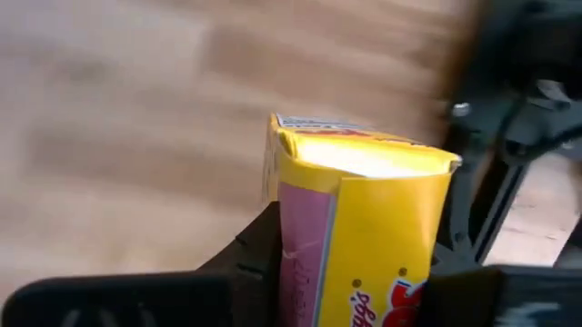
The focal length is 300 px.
Looking at point (155, 58) and point (336, 169), the one further back is point (155, 58).
From the viewpoint of this photo, point (233, 15) is 20 centimeters away.
Ranking point (536, 85) and point (97, 231) by depth, the farther comes out as point (97, 231).
The z-distance from the camera to point (222, 143) is 22 centimeters.
The distance between the lens and point (210, 72) is 21 centimeters.
